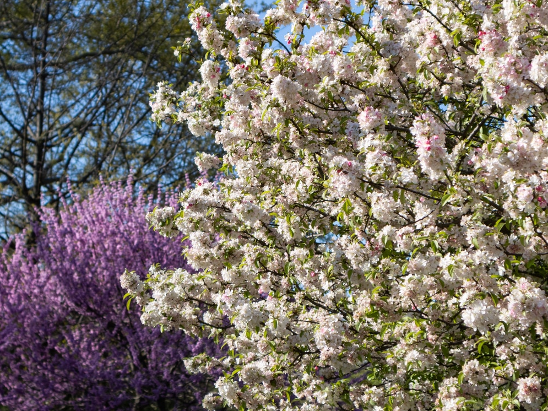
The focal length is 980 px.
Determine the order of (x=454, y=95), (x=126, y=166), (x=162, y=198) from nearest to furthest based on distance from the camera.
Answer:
(x=454, y=95) → (x=162, y=198) → (x=126, y=166)

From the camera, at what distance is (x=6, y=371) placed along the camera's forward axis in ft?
42.2

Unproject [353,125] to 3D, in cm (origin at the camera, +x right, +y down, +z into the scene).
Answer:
(49, -49, 603)

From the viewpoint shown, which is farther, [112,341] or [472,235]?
[112,341]

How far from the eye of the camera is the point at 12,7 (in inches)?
693

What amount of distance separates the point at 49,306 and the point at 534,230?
8.78m

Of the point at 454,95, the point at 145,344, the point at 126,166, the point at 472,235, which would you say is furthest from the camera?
the point at 126,166

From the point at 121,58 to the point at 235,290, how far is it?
443 inches

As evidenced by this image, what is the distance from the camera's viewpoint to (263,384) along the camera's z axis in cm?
660

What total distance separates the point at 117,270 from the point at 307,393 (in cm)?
627

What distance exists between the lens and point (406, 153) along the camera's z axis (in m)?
5.73

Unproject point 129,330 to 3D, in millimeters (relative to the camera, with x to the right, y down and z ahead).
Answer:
(-1782, 1528, 12120)

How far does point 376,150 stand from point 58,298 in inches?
315

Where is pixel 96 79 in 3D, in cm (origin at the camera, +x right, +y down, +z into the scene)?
(-321, -228, 1753)

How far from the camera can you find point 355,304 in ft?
20.7

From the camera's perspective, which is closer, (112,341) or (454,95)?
(454,95)

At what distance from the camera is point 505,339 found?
212 inches

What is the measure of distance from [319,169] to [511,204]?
1.56 metres

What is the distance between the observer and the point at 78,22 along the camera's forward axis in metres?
17.5

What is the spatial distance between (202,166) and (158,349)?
463 centimetres

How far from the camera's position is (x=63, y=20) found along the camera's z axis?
660 inches

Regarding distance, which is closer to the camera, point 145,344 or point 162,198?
point 145,344

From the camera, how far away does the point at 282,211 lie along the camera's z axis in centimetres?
623
